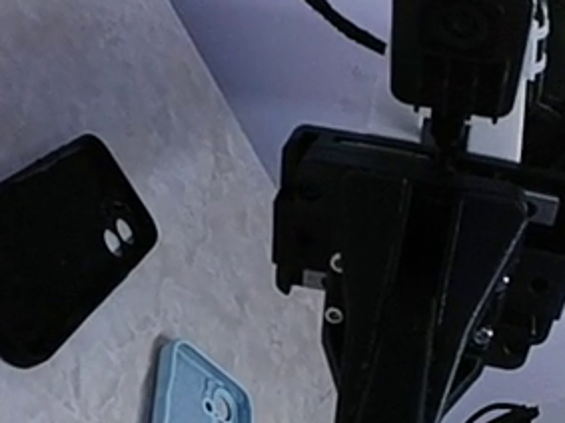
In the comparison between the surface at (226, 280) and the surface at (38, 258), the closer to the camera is the surface at (38, 258).
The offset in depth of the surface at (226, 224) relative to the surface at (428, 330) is 364 mm.
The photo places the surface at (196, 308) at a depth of 435 mm.
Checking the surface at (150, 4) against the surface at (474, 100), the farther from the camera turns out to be the surface at (150, 4).
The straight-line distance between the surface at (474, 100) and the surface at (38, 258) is 221 mm.
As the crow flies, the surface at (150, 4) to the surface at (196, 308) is 278 mm.
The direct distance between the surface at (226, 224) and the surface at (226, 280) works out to 54 mm.
